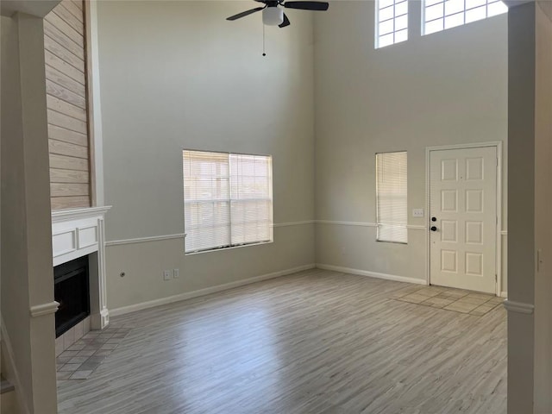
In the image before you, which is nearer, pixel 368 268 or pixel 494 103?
pixel 494 103

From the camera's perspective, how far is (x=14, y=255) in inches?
86.1

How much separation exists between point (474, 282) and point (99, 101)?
18.5ft

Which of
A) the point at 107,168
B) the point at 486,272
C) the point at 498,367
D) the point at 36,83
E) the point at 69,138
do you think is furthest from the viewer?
the point at 486,272

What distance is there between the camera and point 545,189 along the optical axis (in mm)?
2320

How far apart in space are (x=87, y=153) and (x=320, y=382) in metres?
3.37

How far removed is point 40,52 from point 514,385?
310cm

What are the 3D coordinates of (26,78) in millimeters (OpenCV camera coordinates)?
(-1276, -655, 2031)

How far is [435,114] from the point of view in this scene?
6098mm

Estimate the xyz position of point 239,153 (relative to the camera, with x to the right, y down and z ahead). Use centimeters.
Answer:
(-58, -84, 632)

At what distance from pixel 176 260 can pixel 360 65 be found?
4.51 m

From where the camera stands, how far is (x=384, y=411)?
2.72m

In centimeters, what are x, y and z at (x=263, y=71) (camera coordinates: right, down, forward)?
(-21, -228, 667)

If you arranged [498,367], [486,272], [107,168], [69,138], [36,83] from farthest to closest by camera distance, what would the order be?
[486,272], [107,168], [69,138], [498,367], [36,83]

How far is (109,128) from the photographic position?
4.77 m

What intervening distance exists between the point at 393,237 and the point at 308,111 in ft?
9.28

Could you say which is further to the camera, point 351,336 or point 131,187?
point 131,187

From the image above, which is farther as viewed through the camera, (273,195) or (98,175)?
(273,195)

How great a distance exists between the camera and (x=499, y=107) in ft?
18.0

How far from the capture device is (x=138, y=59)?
16.5ft

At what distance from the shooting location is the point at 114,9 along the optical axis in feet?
15.7

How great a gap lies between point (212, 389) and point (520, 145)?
2.67 meters

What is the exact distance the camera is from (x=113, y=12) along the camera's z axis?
4789 mm
